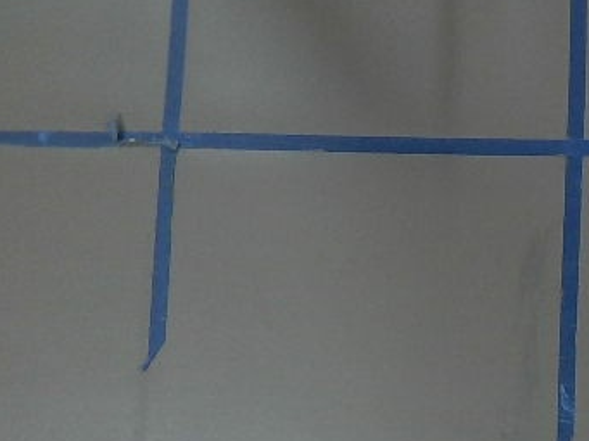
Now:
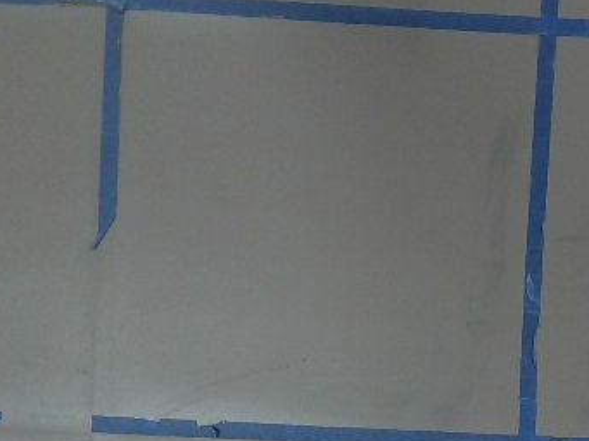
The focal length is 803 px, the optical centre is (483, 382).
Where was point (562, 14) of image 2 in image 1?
[588, 136]
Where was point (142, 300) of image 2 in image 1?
[188, 417]
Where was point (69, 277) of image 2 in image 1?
[120, 397]
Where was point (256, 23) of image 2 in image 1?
[298, 156]
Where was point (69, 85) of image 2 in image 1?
[125, 218]
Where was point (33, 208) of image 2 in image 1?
[89, 333]
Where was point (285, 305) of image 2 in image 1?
[324, 420]
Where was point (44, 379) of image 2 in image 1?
out of view
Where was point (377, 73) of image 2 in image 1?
[411, 197]
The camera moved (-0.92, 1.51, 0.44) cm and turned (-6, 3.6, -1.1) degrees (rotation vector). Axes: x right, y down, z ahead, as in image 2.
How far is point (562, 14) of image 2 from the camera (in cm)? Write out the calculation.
Same point in image 1: (588, 136)
Lens distortion: small
With the camera's turn undone = (588, 136) rotated by (6, -3.6, 1.1) degrees = (546, 44)
Parallax in y = 44 - 14 = 30 px
Pixels from centre = 44 - 382 = -338 px
Depth = (focal length * move down - pixels from centre * move ahead) / parallax = (803 * 1.51 - (-338) * 0.44) / 30 = (1212.53 - (-148.72)) / 30 = 1361.25 / 30 = 45.4 cm
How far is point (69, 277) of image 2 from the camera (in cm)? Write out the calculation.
Same point in image 1: (120, 397)
Lens distortion: small
With the camera's turn undone = (120, 397) rotated by (6, -3.6, 1.1) degrees = (56, 304)
Parallax in y = 304 - 277 = 27 px
Pixels from centre = 304 - 382 = -78 px
Depth = (focal length * move down - pixels from centre * move ahead) / parallax = (803 * 1.51 - (-78) * 0.44) / 27 = (1212.53 - (-34.32)) / 27 = 1246.85 / 27 = 46.2 cm
